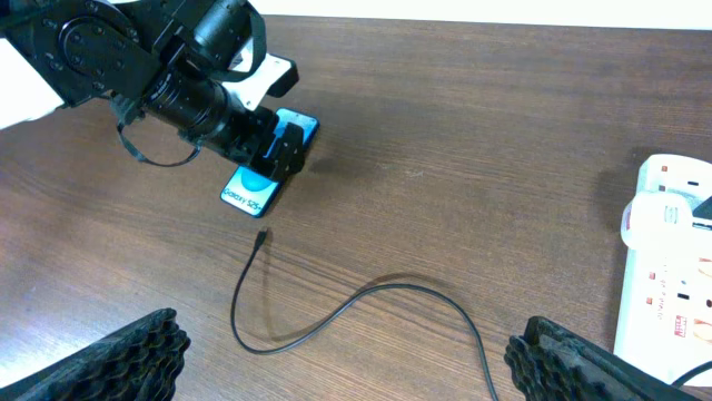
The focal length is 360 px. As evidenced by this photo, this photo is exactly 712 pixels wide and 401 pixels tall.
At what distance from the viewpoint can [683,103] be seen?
1.286ft

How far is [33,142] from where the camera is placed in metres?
0.662

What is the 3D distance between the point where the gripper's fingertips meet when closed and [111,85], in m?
0.260

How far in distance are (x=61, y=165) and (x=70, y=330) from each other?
0.299 meters

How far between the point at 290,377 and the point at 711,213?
0.403 m

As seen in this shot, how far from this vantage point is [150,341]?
8.2 centimetres

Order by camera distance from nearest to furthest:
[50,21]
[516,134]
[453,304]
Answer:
[50,21] → [453,304] → [516,134]

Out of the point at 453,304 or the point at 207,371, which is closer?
the point at 453,304

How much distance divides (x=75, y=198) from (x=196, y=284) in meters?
0.295

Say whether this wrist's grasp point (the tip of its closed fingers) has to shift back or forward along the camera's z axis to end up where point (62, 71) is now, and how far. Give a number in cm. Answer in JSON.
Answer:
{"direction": "forward", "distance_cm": 13.8}

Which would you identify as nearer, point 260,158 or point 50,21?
point 50,21

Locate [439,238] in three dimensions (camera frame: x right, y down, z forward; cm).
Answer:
(9.6, 4.3, 39.8)

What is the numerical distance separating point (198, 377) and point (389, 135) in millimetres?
366

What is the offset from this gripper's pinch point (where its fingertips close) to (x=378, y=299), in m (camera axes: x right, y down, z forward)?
(0.028, 0.072, 0.293)

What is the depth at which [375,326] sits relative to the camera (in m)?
0.377

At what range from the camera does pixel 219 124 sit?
0.341 meters

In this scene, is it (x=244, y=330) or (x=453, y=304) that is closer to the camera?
(x=453, y=304)

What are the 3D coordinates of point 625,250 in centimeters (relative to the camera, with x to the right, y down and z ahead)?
(26.5, 4.9, 34.8)

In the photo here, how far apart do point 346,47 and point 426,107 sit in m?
0.177

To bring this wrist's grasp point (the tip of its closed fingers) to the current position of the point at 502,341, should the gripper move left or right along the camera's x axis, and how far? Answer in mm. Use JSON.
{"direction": "right", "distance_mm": 142}

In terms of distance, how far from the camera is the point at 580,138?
0.405 meters

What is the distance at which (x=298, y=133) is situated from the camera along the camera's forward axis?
15.79 inches

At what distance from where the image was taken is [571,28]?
1.533 ft

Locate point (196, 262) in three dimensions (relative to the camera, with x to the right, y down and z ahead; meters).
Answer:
(-0.202, 0.081, 0.465)

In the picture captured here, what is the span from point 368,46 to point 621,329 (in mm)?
466

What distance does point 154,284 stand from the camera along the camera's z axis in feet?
1.536

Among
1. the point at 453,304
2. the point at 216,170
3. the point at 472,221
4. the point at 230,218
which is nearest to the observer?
the point at 453,304
